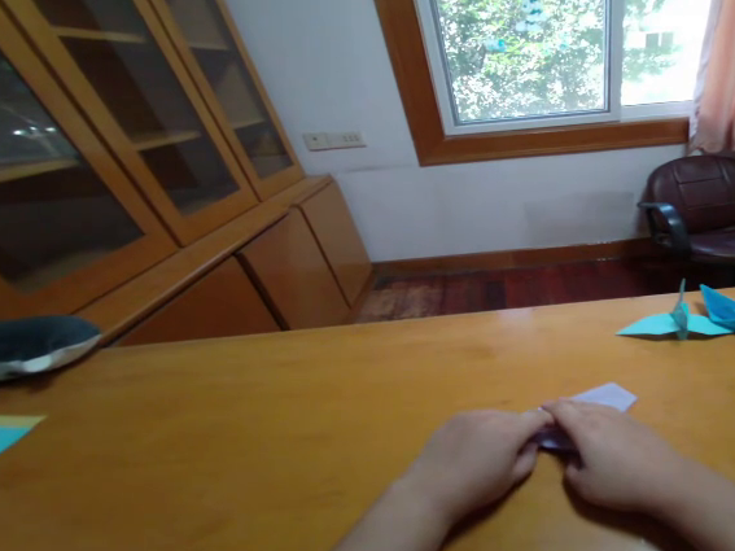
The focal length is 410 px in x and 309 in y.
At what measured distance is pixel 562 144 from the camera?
151.4 centimetres

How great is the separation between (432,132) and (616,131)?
2.594ft

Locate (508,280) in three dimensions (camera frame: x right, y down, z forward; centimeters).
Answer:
(63.6, 4.5, 182.2)

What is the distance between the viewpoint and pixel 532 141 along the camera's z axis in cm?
154.4

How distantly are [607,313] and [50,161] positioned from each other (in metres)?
1.19

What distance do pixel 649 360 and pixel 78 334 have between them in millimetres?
809

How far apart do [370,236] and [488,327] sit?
1525 millimetres

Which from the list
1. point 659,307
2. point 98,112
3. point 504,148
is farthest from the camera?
point 504,148

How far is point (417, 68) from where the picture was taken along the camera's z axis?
1.41m

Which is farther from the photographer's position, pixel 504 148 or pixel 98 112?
pixel 504 148

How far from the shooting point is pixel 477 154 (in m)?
1.63

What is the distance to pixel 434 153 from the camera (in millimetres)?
1629

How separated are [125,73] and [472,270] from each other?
5.553 ft

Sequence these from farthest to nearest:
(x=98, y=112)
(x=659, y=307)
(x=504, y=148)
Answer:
(x=504, y=148), (x=98, y=112), (x=659, y=307)

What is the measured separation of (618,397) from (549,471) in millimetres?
122

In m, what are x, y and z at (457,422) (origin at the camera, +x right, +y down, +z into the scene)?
(0.082, 0.175, 0.385)

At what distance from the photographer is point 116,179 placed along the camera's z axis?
1069mm

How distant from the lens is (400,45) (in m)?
1.39

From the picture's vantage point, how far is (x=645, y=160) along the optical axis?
1436 millimetres

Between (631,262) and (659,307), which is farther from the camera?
(631,262)

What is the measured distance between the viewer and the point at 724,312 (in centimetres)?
43.8

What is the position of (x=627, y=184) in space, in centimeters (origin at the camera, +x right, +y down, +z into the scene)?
(110.8, -51.7, 150.2)
